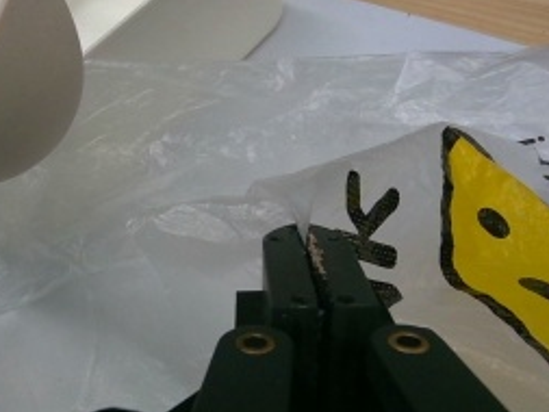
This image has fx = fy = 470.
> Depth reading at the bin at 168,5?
about 24.6cm
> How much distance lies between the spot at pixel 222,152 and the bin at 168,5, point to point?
about 8.2cm
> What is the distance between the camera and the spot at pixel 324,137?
about 27.1cm
